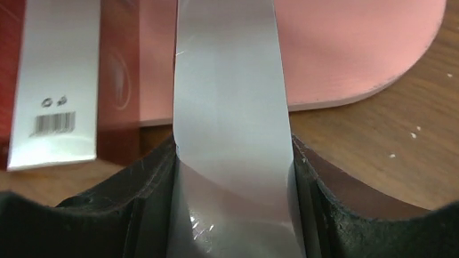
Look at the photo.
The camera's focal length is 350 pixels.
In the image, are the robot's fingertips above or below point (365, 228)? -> Above.
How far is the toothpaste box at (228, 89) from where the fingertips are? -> 3.2 centimetres.
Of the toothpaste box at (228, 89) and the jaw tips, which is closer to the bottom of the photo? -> The jaw tips.
